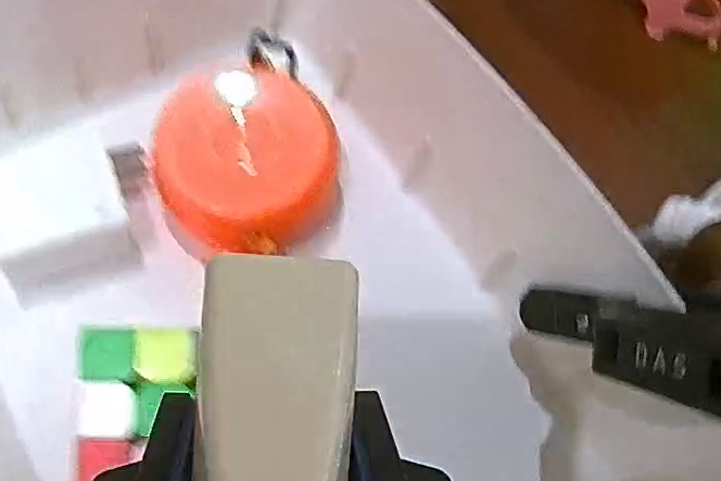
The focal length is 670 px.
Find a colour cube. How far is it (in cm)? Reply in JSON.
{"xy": [135, 397], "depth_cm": 19.7}
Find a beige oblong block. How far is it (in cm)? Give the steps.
Position in the image: (276, 430)
Opposite edges: (195, 437), (349, 446)
Apparent span = √((349 − 195)² + (446 − 437)²) = 154 px
Real span ≈ 2.4 cm
Distance from the camera = focal length × real span ÷ apparent span = 670 × 2.4 ÷ 154 = 10.4 cm
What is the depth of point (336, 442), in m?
0.100
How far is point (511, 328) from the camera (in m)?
0.271
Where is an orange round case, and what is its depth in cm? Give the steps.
Position in the image: (245, 159)
Opposite edges: (161, 207), (329, 112)
Apparent span = √((329 − 161)² + (207 − 112)²) = 193 px
Real span ≈ 7.6 cm
Distance from the camera = focal length × real span ÷ apparent span = 670 × 7.6 ÷ 193 = 26.4 cm
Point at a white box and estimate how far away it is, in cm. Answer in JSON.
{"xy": [70, 235], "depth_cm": 24.8}
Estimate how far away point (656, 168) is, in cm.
119.8
